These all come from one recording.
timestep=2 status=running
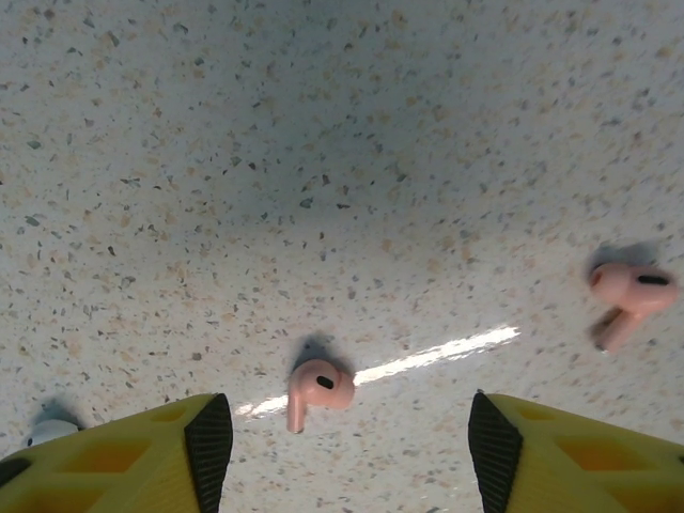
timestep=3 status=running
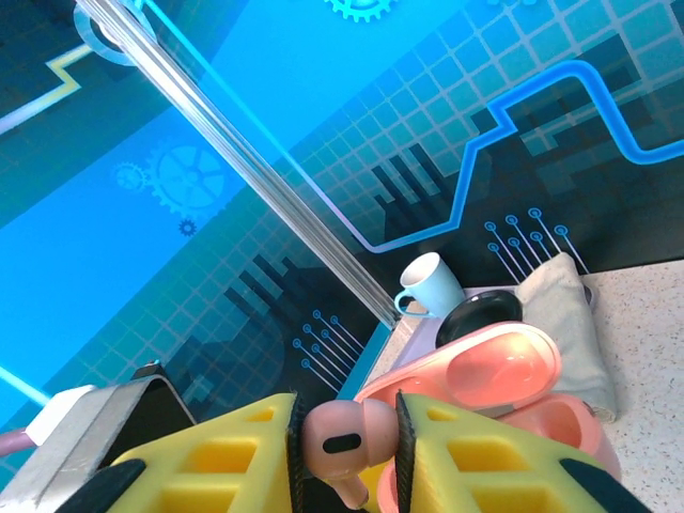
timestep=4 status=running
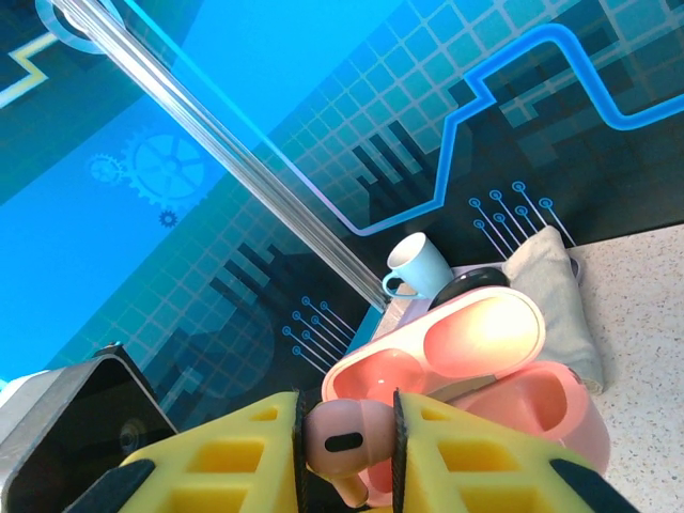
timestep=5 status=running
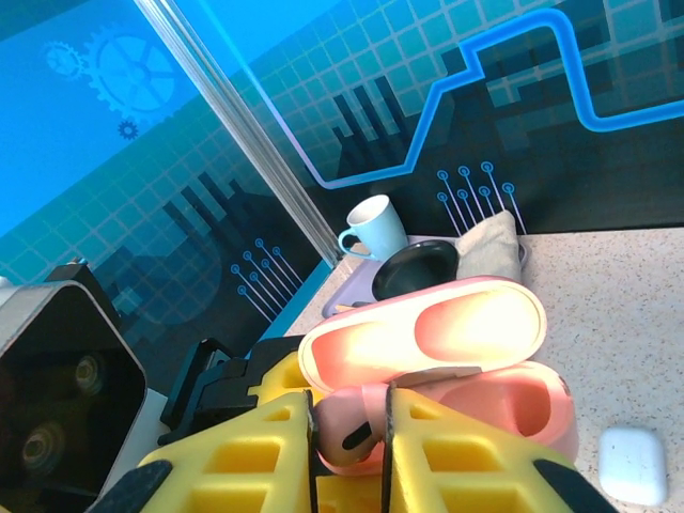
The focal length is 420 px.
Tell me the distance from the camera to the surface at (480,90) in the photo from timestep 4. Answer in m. 0.501
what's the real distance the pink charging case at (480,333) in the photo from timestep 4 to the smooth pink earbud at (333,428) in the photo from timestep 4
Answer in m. 0.045
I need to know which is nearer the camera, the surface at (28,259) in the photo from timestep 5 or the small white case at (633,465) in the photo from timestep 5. small white case at (633,465) in the photo from timestep 5
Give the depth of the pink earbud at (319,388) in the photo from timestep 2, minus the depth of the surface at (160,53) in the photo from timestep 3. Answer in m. -0.592
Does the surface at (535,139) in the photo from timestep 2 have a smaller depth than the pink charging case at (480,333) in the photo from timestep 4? No.
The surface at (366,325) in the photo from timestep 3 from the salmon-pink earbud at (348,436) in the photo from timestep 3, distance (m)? 0.850
